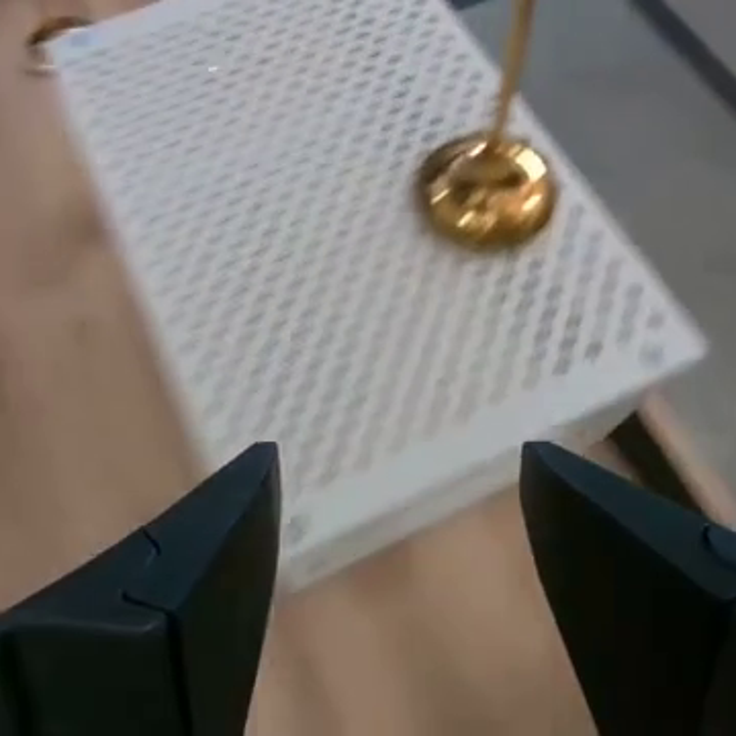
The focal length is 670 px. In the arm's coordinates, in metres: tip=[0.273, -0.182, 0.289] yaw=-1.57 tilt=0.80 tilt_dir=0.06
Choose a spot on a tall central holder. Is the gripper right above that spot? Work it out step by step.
Tall central holder: at (485, 185)
Spot straight below the gripper: (405, 621)
Offset right in the image ~ 0.042 m
Offset up in the image ~ 0.180 m
Image right, in the arm's axes = (cos(yaw), sin(yaw)) = (cos(-1.57), sin(-1.57)) = (0.001, -1.000)
Image up, in the arm's axes = (-sin(yaw), cos(yaw)) = (1.000, 0.001)
Move = offset right * image right + offset up * image up = 0.042 * (0.001, -1.000) + 0.180 * (1.000, 0.001) = (0.180, -0.042) m
New position = tip + move = (0.273, -0.182) + (0.180, -0.042) = (0.453, -0.224) m
Distance to move = sqrt(0.180**2 + (-0.042)**2) = 0.185 m
Lined up (within 0.02 m)? 0.185 >= 0.02, so no
